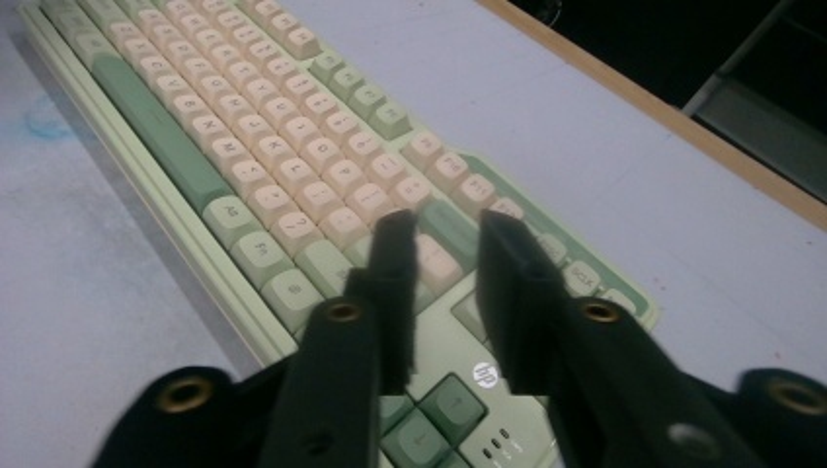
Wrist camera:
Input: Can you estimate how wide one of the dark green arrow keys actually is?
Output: 2.0 centimetres.
